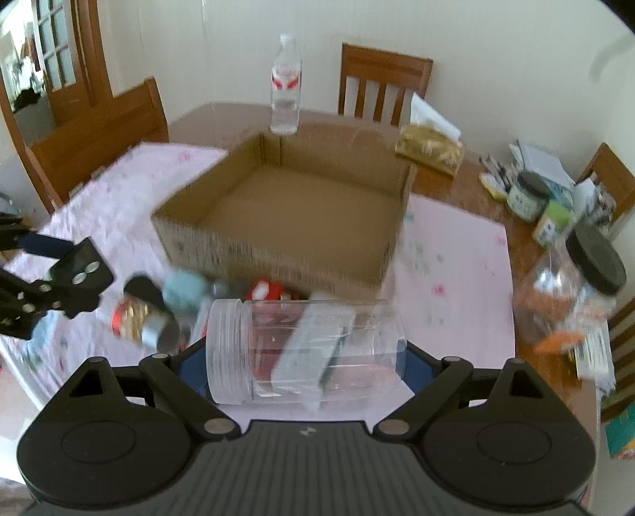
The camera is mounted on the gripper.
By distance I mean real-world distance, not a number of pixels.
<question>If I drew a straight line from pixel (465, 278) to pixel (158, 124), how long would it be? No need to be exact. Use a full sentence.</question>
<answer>distance from pixel (465, 278) to pixel (158, 124) is roughly 79cm</answer>
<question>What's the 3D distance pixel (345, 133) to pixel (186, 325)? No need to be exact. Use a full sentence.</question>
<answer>In the real scene, pixel (345, 133) and pixel (186, 325) are separated by 52cm, point to point.</answer>
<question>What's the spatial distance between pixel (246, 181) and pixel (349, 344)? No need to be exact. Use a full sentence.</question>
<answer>Measured point to point, pixel (246, 181) and pixel (349, 344) are 38cm apart.</answer>
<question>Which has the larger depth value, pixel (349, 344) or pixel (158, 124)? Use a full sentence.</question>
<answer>As for pixel (349, 344) and pixel (158, 124), the farther away is pixel (158, 124).</answer>
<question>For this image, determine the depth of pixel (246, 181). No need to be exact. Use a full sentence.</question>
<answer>The camera sees pixel (246, 181) at a depth of 44cm.</answer>
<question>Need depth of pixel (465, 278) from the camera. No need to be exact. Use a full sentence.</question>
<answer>Pixel (465, 278) lies at roughly 35cm from the camera.</answer>
